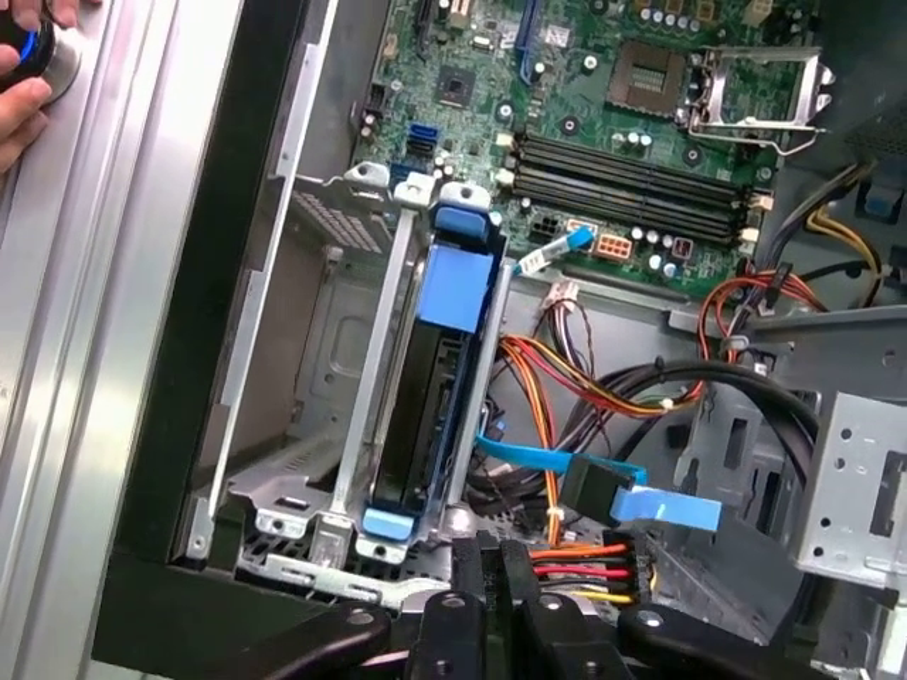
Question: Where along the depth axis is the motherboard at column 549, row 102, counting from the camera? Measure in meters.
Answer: Roughly 0.334 m.

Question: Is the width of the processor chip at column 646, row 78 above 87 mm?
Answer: No.

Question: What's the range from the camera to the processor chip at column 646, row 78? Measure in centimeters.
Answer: Close to 33.3 cm.

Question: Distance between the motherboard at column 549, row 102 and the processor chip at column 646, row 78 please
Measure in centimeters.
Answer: It comes to 6.0 cm.

